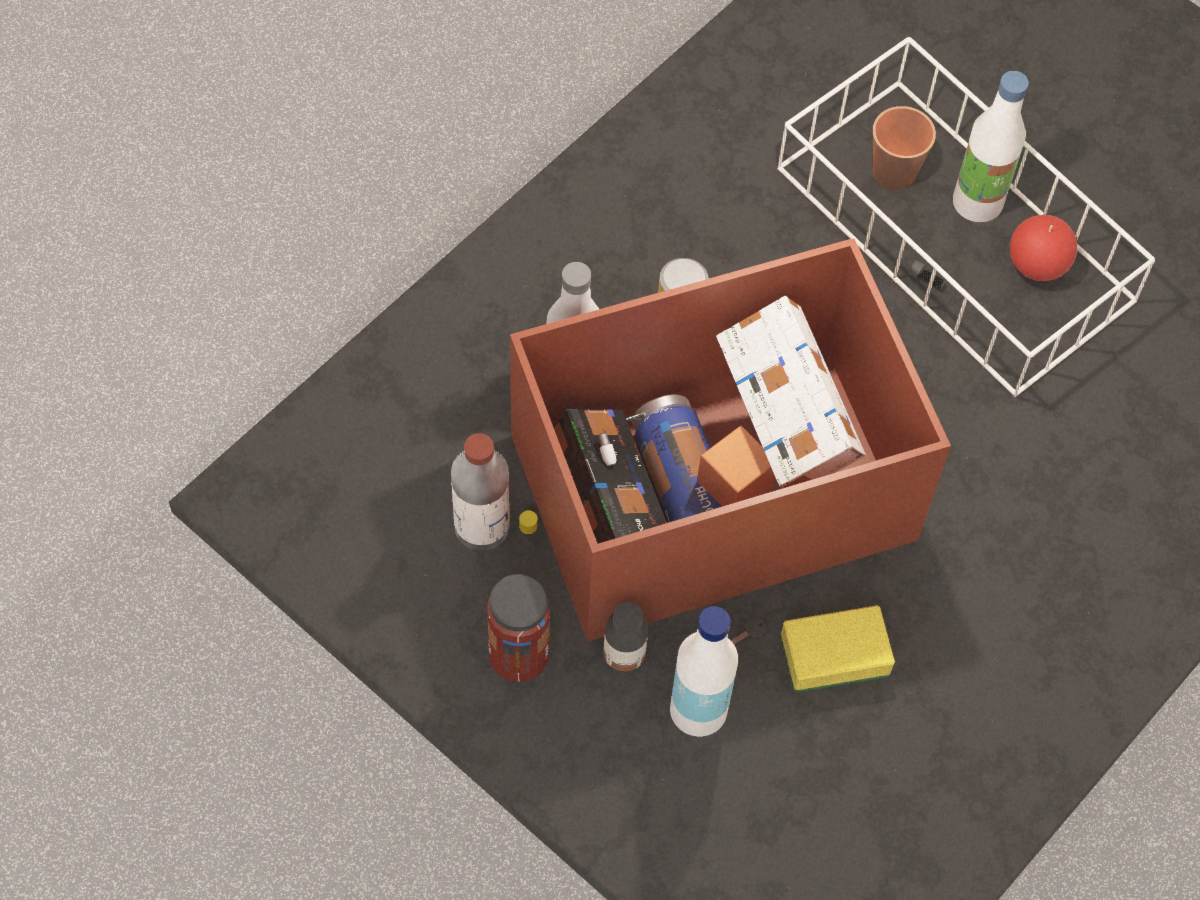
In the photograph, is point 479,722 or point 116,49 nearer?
point 479,722

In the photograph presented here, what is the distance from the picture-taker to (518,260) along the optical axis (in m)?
2.679

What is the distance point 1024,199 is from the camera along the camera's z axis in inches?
107.56

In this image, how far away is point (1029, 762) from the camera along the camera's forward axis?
241.1cm

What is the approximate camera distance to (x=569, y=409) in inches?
100.29

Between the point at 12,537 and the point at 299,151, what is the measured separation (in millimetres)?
805

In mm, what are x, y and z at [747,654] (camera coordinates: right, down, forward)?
(156, 216, 2458)

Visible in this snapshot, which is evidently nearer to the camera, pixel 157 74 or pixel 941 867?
pixel 941 867

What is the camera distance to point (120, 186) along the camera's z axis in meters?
3.773

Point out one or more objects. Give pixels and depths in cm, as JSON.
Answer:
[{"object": "box", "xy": [790, 394], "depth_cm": 239.7}, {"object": "bottle", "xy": [480, 494], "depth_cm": 238.9}]

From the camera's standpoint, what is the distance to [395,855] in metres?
3.264

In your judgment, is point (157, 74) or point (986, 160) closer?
point (986, 160)

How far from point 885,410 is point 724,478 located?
20.4 cm

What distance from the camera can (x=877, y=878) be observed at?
2348mm

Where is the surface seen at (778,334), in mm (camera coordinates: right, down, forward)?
(186, -120, 2420)

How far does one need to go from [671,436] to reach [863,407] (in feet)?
0.736

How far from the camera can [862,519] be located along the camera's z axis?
2.422 meters

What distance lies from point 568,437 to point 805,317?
299 mm
